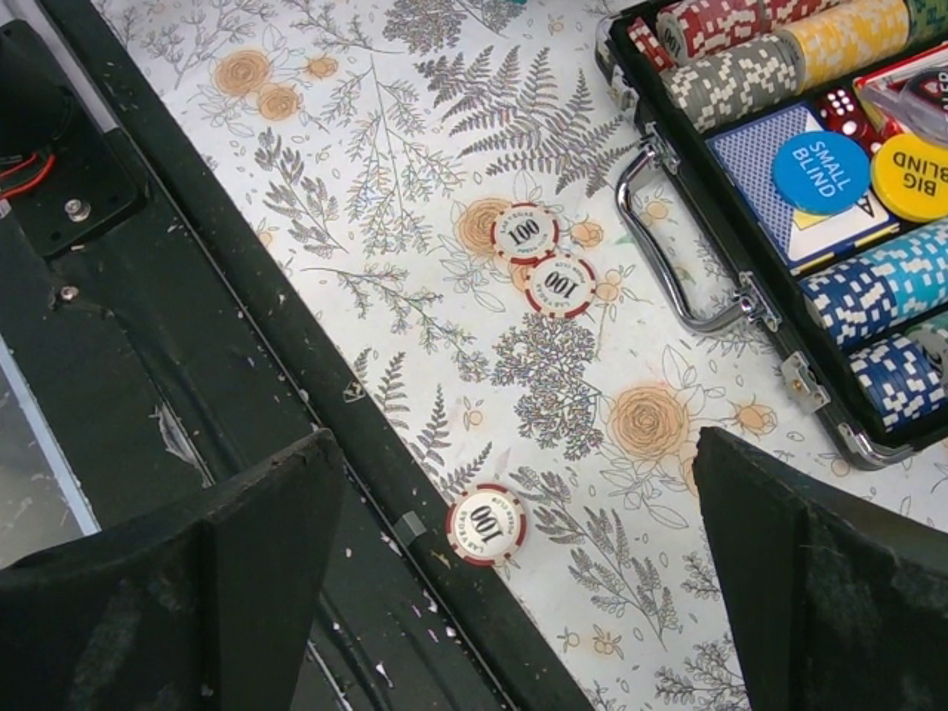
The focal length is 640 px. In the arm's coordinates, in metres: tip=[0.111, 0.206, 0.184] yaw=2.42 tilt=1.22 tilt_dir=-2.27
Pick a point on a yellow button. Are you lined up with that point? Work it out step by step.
Yellow button: pixel (919, 169)
Spot straight below the gripper: (550, 524)
Offset right in the picture ~ 0.197 m
Offset up in the picture ~ 0.174 m
Picture right, in the arm's axes = (cos(yaw), sin(yaw)) = (cos(2.42), sin(2.42)) = (-0.751, 0.661)
Picture up, in the arm's axes = (-sin(yaw), cos(yaw)) = (-0.661, -0.751)
Move = offset right * picture right + offset up * picture up = 0.197 * (-0.751, 0.661) + 0.174 * (-0.661, -0.751) = (-0.263, 0.000) m
Target = tip + move = (0.111, 0.206) + (-0.263, 0.000) = (-0.152, 0.206) m
Distance to move = sqrt((-0.263)**2 + 0.000**2) = 0.263 m
Lined up (within 0.02 m)? 0.263 >= 0.02, so no
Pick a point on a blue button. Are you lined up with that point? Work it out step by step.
Blue button: pixel (822, 159)
Spot straight below the gripper: (550, 524)
Offset right in the picture ~ 0.151 m
Offset up in the picture ~ 0.185 m
Picture right, in the arm's axes = (cos(yaw), sin(yaw)) = (cos(2.42), sin(2.42)) = (-0.751, 0.661)
Picture up, in the arm's axes = (-sin(yaw), cos(yaw)) = (-0.661, -0.751)
Move = offset right * picture right + offset up * picture up = 0.151 * (-0.751, 0.661) + 0.185 * (-0.661, -0.751) = (-0.236, -0.039) m
Target = tip + move = (0.111, 0.206) + (-0.236, -0.039) = (-0.125, 0.167) m
Distance to move = sqrt((-0.236)**2 + (-0.039)**2) = 0.239 m
Lined up (within 0.02 m)? 0.239 >= 0.02, so no
